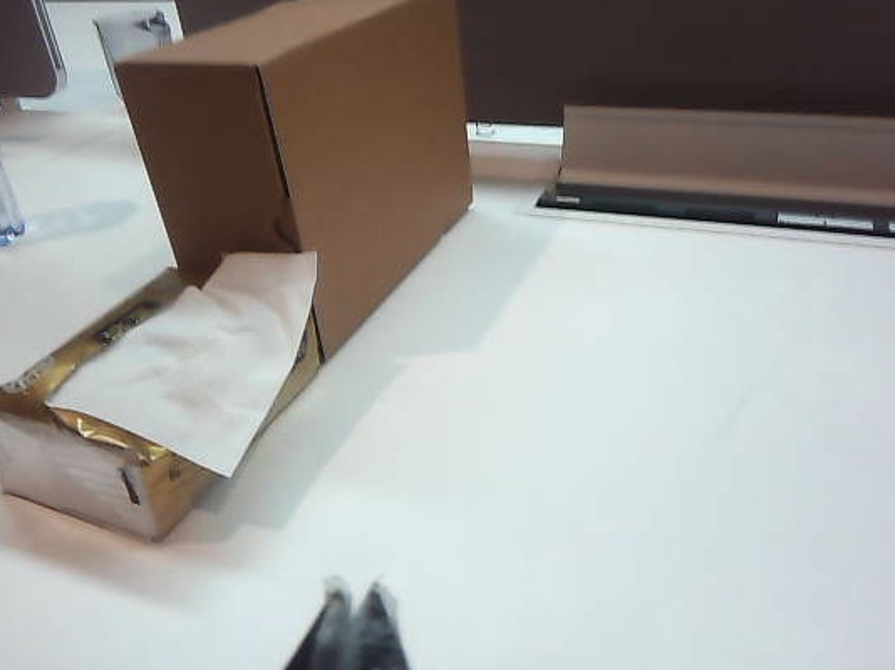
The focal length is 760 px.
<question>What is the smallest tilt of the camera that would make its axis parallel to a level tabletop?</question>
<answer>33 deg</answer>
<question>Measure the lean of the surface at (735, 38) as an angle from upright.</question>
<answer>4 deg</answer>
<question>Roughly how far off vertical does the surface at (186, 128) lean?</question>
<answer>1 deg</answer>
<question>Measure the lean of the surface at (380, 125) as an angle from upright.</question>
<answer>3 deg</answer>
